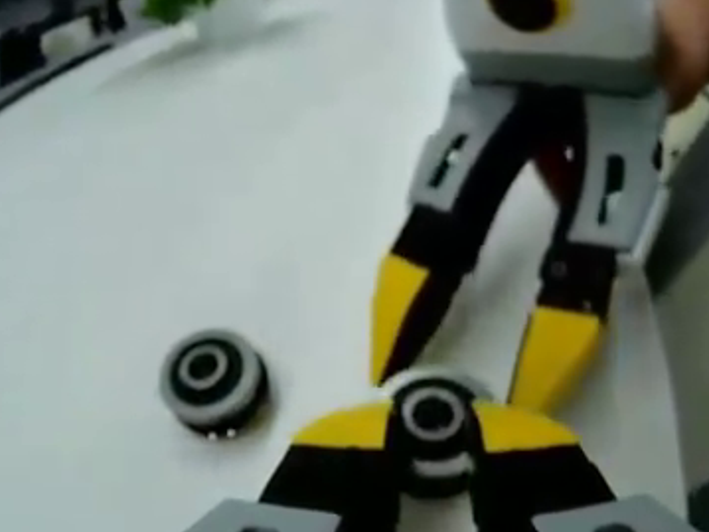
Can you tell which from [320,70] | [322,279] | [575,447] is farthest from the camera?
[320,70]

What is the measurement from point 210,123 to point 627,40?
14.60 inches

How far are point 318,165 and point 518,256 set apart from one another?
15.5 cm

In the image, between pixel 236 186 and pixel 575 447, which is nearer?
pixel 575 447

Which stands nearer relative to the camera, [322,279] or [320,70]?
[322,279]

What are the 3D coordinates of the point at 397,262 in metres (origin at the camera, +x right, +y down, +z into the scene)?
(0.015, -0.001, 0.149)

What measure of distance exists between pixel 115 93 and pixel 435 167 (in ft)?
1.992

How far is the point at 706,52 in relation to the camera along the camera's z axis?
13.4 cm

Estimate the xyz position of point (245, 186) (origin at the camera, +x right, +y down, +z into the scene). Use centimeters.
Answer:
(-7.5, -5.2, 27.8)

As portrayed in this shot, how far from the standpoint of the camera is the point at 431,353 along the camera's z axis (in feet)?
0.545

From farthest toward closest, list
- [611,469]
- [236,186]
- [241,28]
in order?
[241,28]
[236,186]
[611,469]

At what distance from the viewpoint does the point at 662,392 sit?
12.9cm

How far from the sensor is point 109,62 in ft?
2.631

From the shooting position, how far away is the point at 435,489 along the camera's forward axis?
4.59 inches

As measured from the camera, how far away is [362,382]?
16.0 centimetres

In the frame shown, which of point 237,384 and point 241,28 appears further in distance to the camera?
point 241,28

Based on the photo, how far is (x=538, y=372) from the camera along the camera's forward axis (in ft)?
0.371

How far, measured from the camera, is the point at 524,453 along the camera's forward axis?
79 millimetres

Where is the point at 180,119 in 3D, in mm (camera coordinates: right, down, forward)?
(-190, -146, 401)

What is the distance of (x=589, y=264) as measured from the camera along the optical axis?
0.367 ft

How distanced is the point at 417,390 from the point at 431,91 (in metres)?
0.326

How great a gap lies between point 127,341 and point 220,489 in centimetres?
9.3

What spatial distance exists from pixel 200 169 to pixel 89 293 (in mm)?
137
